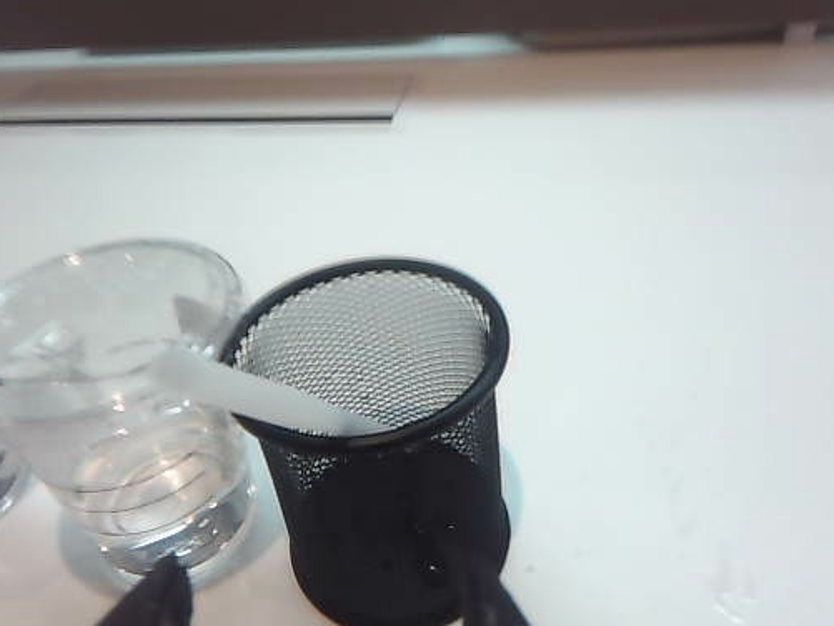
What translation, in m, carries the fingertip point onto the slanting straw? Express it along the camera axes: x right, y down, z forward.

(-0.032, -0.008, 0.128)

